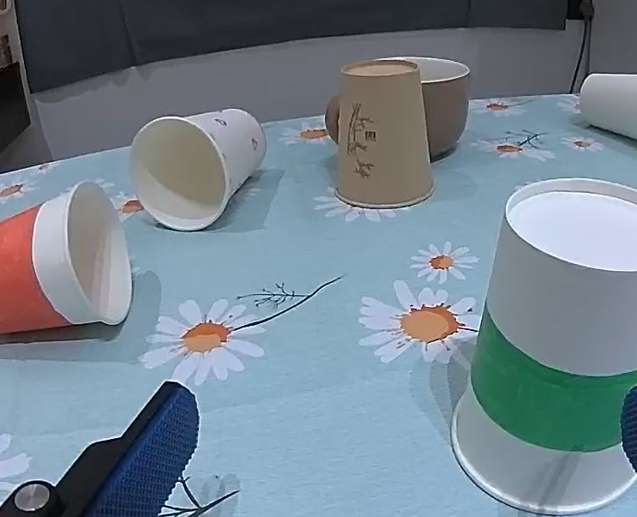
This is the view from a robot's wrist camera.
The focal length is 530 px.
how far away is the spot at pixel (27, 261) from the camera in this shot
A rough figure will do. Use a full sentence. Along the camera's viewing axis, the spot at pixel (27, 261) is 22 cm out.
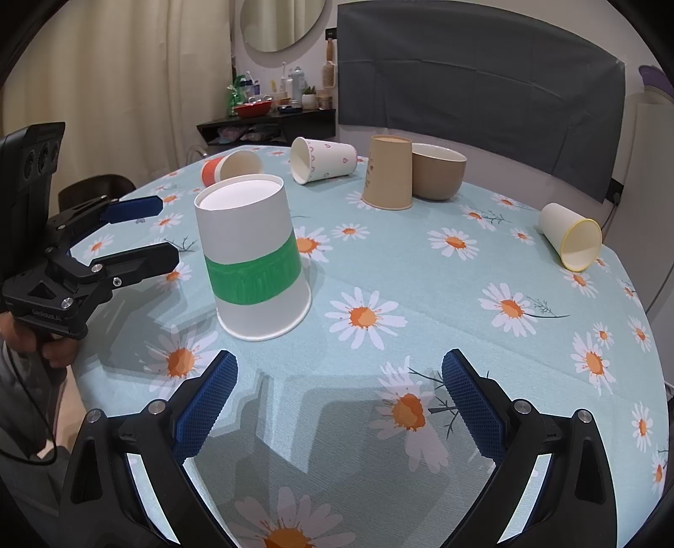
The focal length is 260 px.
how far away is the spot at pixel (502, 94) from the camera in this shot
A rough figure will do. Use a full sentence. Along the camera's viewing axis, the spot at pixel (502, 94) is 57 cm out.
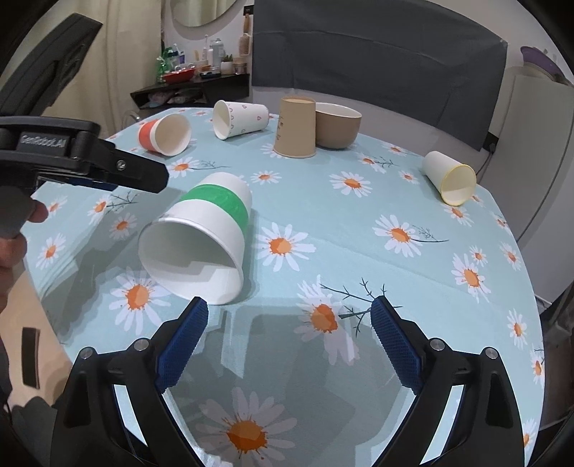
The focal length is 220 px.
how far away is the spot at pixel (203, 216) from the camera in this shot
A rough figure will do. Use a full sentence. Along the camera's viewing axis, the spot at pixel (203, 216) is 12 cm out.
